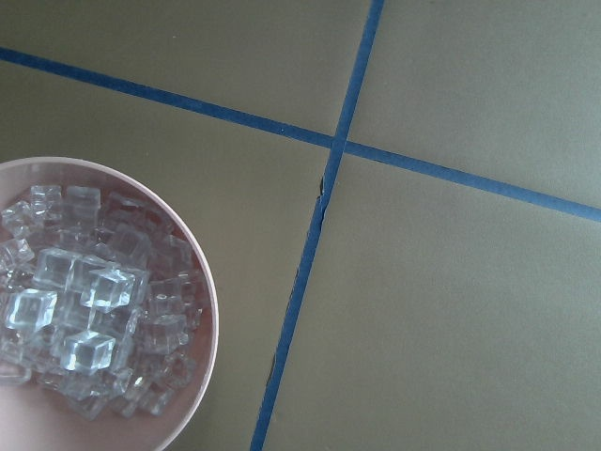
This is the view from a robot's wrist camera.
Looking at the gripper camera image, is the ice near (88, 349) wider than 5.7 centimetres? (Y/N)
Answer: N.
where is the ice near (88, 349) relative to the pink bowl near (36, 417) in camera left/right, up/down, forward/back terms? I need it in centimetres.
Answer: 4.1 centimetres to the right, 5.0 centimetres up, 0.6 centimetres back.
